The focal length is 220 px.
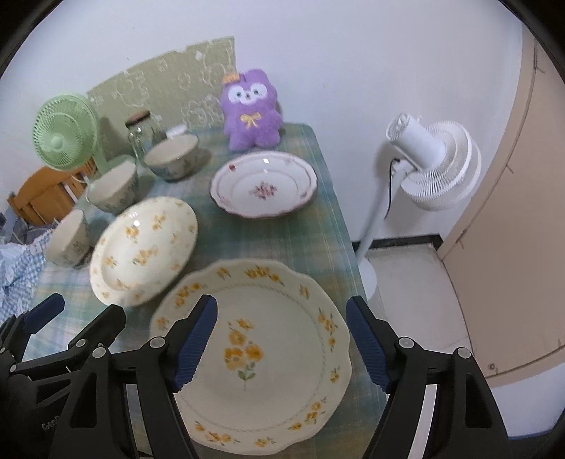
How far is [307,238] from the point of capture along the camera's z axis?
12.22 inches

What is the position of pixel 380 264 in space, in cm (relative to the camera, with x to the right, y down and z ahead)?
(54.3, 12.4, 109.8)

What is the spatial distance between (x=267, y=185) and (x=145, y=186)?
29.6cm

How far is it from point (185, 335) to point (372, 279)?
1.065 metres

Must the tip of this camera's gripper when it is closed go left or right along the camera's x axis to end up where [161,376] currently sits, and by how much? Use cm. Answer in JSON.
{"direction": "left", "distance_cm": 4.2}

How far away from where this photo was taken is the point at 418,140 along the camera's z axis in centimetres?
41.6

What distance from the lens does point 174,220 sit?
0.316 metres

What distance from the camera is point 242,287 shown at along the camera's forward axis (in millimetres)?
252

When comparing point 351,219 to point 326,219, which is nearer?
point 326,219

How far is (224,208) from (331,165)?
20.17 inches

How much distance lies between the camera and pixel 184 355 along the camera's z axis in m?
0.071

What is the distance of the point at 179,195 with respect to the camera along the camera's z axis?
390mm

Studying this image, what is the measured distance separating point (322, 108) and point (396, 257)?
923 millimetres

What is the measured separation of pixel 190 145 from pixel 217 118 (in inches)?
7.68

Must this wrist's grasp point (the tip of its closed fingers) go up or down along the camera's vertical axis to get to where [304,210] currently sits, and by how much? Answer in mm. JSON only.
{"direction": "up", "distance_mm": 88}

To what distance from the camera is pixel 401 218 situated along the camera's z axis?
3.156ft

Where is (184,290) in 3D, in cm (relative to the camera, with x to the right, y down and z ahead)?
(-11.3, 5.7, 23.4)

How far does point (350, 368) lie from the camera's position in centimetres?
17.0

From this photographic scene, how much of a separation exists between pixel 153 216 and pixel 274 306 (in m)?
0.262

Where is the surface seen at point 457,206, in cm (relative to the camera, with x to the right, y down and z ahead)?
(91.1, -18.5, 83.6)

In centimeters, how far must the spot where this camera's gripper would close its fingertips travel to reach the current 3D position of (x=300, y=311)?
11.2

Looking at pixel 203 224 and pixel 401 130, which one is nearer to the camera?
pixel 203 224

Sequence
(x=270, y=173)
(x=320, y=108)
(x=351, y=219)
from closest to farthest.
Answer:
1. (x=270, y=173)
2. (x=320, y=108)
3. (x=351, y=219)

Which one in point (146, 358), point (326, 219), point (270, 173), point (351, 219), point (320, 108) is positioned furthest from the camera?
point (351, 219)

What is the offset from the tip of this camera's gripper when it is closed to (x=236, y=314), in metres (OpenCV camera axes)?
(-0.053, 0.047, 0.111)

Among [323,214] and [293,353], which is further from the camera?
[323,214]

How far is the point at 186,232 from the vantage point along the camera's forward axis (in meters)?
0.286
